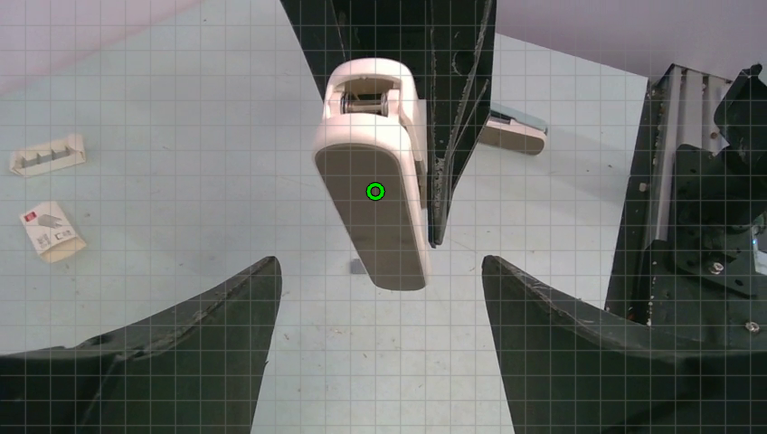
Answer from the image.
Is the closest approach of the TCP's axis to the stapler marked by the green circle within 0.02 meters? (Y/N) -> N
